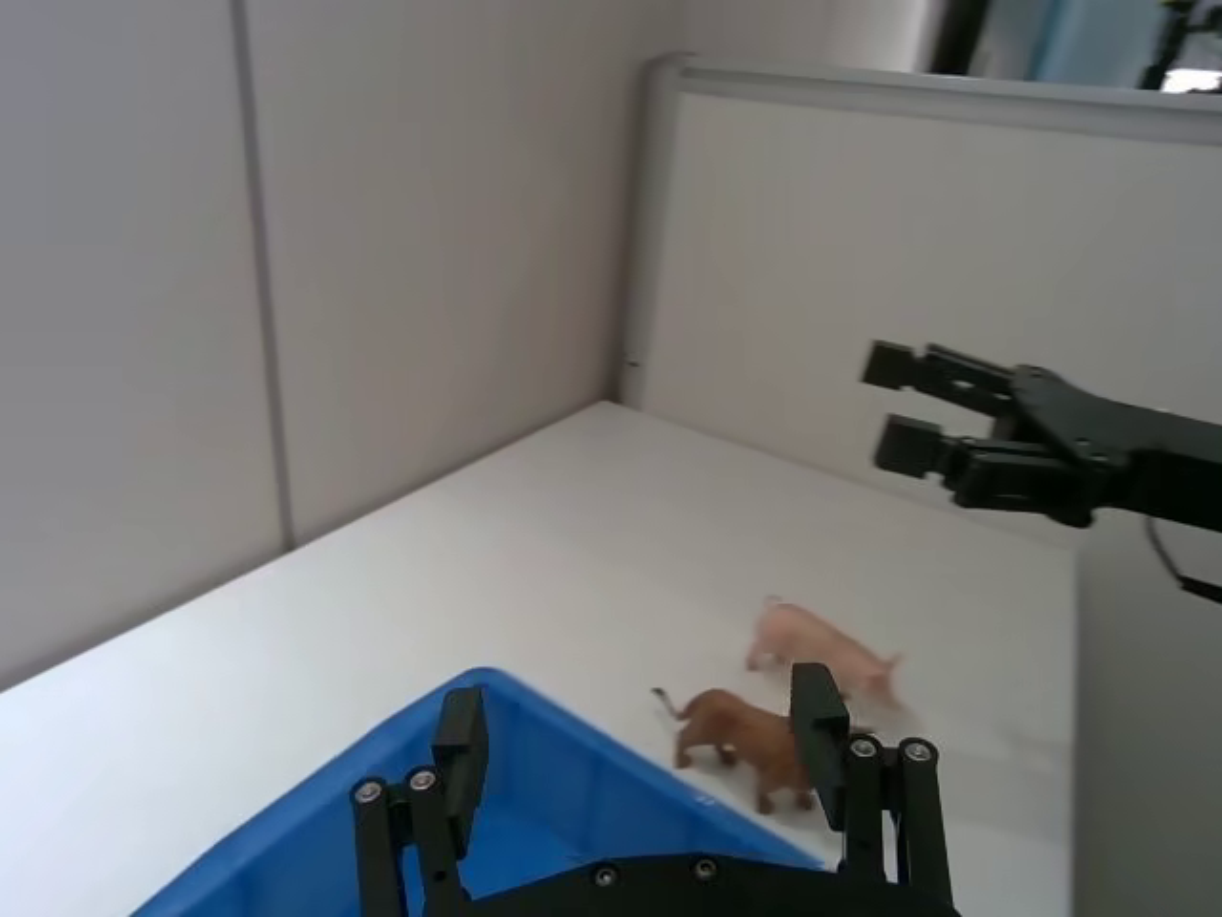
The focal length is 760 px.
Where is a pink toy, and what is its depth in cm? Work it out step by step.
Position in the image: (791, 635)
Edge pixels: (756, 631), (892, 669)
Apparent span = √((892 − 756)² + (669 − 631)²) = 141 px
Actual span ≈ 7.9 cm
Distance = focal length × actual span / apparent span = 760 × 7.9 / 141 = 42.6 cm
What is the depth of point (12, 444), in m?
0.36
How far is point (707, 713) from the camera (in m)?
0.37
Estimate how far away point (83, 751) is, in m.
0.36
